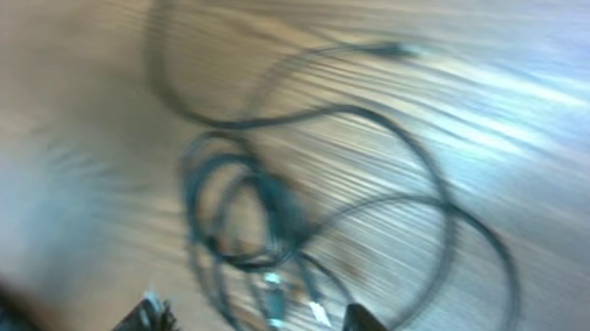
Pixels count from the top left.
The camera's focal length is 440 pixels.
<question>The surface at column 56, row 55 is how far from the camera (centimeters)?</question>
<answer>44.6</answer>
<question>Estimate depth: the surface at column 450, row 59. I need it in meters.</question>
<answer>0.272</answer>
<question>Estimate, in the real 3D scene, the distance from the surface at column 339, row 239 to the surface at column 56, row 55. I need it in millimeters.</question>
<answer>356</answer>
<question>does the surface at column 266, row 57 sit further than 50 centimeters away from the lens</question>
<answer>No</answer>
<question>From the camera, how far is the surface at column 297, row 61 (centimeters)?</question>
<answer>31.8</answer>
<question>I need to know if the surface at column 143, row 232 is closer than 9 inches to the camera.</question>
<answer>No</answer>
